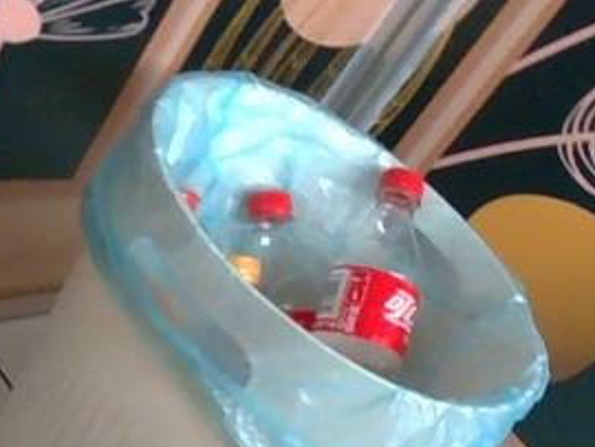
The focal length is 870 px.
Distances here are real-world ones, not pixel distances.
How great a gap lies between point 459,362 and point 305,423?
18.5 cm

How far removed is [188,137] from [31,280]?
1.072ft

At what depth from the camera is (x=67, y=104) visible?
0.65 m

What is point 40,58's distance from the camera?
0.60 metres

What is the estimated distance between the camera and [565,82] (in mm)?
775

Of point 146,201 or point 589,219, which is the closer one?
point 146,201

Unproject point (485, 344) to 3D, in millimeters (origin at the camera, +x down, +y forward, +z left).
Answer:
(75, 528, -117)

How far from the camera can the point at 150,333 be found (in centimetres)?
40.7

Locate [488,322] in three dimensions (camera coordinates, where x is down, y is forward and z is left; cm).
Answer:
(6.3, 54.1, -12.1)

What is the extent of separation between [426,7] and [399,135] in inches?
4.92

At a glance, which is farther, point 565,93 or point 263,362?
point 565,93

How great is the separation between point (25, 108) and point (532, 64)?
438 mm

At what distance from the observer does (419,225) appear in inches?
23.62

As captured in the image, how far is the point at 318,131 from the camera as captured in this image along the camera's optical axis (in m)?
0.59

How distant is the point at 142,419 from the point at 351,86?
51.4 cm

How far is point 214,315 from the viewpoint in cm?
38.4

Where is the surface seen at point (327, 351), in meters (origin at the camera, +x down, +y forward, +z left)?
(0.056, 0.375, -0.013)

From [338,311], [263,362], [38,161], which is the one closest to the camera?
[263,362]

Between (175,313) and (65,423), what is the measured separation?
0.12 meters

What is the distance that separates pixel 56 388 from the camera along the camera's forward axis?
1.546ft

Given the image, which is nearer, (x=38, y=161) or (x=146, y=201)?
(x=146, y=201)

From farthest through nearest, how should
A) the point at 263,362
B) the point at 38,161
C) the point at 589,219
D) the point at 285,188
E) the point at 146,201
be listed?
the point at 589,219 → the point at 38,161 → the point at 285,188 → the point at 146,201 → the point at 263,362

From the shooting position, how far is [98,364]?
0.44 m
